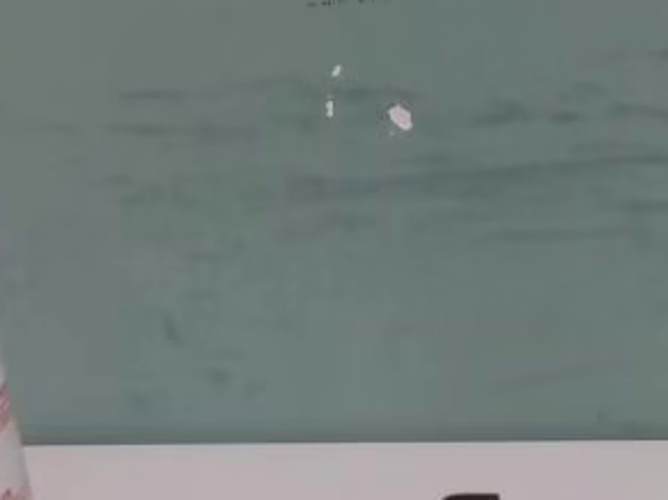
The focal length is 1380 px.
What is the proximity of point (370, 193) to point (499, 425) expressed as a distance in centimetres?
10.0

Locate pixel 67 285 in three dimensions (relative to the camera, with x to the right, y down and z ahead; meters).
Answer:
(-0.106, 0.014, 0.563)

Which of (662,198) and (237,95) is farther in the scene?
(237,95)

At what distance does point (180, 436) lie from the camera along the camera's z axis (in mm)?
565

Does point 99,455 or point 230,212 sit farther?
point 99,455

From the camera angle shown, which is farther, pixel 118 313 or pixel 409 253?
pixel 118 313

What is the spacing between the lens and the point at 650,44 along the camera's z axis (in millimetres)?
458

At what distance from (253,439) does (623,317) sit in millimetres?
159

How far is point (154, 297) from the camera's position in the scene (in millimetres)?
551

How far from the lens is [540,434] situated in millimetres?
511

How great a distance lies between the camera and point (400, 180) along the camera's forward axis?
502 millimetres

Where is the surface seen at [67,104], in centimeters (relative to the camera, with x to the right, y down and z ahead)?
(-10.0, -5.5, 53.9)

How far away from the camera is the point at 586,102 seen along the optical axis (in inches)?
18.53

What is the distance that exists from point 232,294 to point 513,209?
0.386 ft

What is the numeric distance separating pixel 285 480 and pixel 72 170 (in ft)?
0.480

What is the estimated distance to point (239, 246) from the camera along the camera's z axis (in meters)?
0.532

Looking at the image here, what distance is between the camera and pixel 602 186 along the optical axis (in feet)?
1.566

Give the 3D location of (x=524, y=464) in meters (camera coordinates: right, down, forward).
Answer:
(0.068, 0.076, 0.488)

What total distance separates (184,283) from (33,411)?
0.096 meters

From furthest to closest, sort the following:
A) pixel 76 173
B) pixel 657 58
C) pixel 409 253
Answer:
pixel 76 173, pixel 409 253, pixel 657 58

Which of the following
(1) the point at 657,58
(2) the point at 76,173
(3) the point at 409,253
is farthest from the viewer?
(2) the point at 76,173

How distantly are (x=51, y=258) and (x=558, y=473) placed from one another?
0.724 ft

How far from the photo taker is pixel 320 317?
1.737ft
